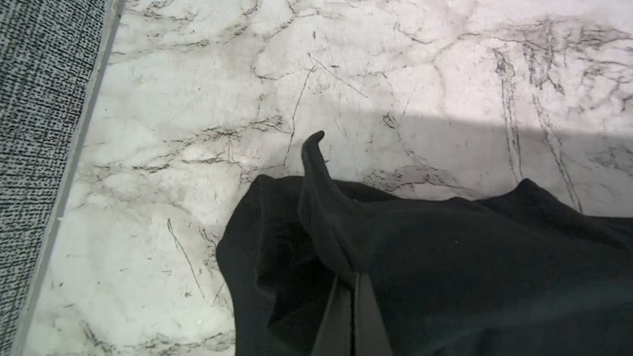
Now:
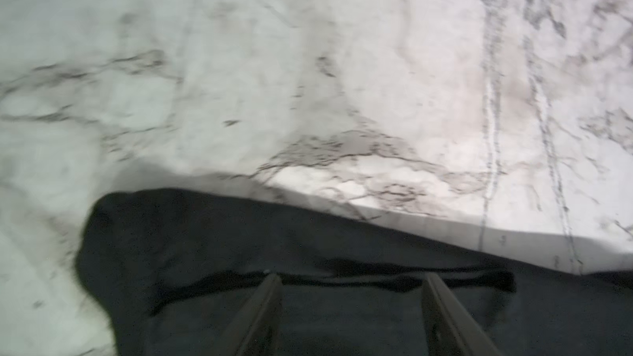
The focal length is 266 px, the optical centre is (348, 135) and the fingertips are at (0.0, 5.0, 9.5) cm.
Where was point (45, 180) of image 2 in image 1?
[202, 202]
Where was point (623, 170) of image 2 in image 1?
out of view
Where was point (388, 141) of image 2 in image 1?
[436, 173]
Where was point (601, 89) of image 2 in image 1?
[601, 130]
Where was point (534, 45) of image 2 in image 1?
[540, 101]
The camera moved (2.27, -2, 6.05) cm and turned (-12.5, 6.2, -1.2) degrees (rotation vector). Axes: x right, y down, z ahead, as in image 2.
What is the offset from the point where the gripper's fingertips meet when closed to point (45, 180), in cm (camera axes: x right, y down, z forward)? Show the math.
Same point in image 1: (202, 202)
Lens distortion: small
With the camera's turn undone = (202, 202) rotated by (12.5, -6.2, 1.2) degrees = (166, 142)
Parallax in x = 166 - 45 = 121 px
Pixels from centre = 166 - 348 = -182 px
Depth = (focal length × move right - pixels from centre × move ahead) / parallax = (266 × 2.27 - (-182) × 6.05) / 121 = (603.82 - (-1101.1)) / 121 = 1704.92 / 121 = 14.1 cm
Right of the camera ≈ -16.2 cm
Down from the camera ≈ 2.2 cm
Offset = (right, down, depth) - fingertips = (-16.2, 2.2, 14.1) - (0.0, 5.0, 9.5) = (-16.2, -2.8, 4.6) cm
If I closed now, would that point be between the fingertips? no
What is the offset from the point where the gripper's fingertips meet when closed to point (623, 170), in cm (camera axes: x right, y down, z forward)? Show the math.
Same point in image 1: out of view, so can't triangulate
Depth by eye ≈ 15.3 cm
Right of the camera ≈ 15.9 cm
Down from the camera ≈ 1.8 cm
Offset = (right, down, depth) - fingertips = (15.9, 1.8, 15.3) - (0.0, 5.0, 9.5) = (15.9, -3.2, 5.8) cm
If I closed now, would that point be between the fingertips? no
